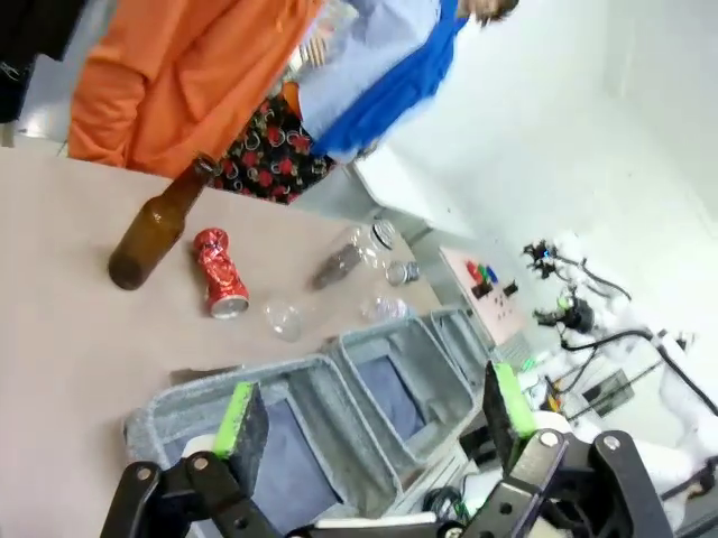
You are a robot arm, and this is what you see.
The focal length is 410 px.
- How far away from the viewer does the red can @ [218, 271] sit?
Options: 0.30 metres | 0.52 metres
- 0.52 metres
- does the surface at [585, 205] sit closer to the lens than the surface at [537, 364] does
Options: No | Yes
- No
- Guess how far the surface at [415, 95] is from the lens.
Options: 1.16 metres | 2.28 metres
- 1.16 metres
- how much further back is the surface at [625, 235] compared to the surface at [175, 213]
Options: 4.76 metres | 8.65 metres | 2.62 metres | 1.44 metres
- 2.62 metres
